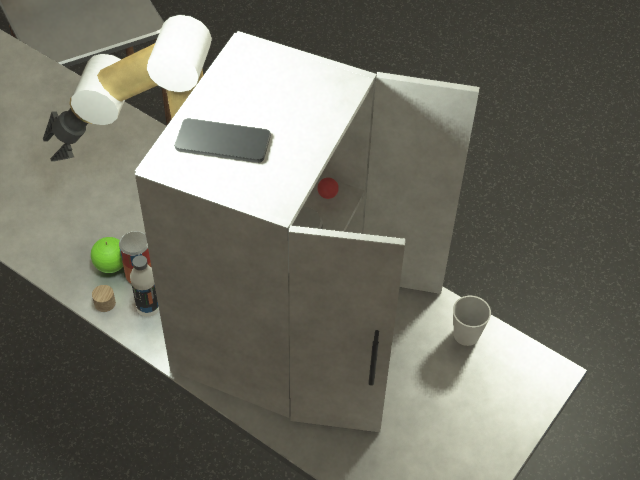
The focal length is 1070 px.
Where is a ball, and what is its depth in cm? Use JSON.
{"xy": [328, 188], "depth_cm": 212.1}
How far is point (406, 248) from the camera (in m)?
2.301
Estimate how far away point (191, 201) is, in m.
1.768
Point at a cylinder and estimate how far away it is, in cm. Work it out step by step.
Pixel: (103, 298)
Edges: (100, 285), (107, 311)
Apparent span = sqrt((107 - 100)**2 + (311 - 285)**2) = 27 px
Real span ~ 5.9 cm
Distance from the camera = focal length * real span / apparent span = 1070 * 5.9 / 27 = 233.8 cm
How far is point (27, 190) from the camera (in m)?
2.572
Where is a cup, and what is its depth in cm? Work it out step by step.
Pixel: (470, 319)
Edges: (472, 296), (472, 344)
Apparent span = 344 - 296 = 48 px
Real span ~ 10.3 cm
Distance from the camera = focal length * real span / apparent span = 1070 * 10.3 / 48 = 229.6 cm
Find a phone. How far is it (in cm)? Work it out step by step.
Pixel: (222, 140)
Edges: (178, 133), (267, 146)
Apparent span = sqrt((267 - 178)**2 + (146 - 133)**2) = 90 px
Real span ~ 15.4 cm
Distance from the camera = focal length * real span / apparent span = 1070 * 15.4 / 90 = 183.1 cm
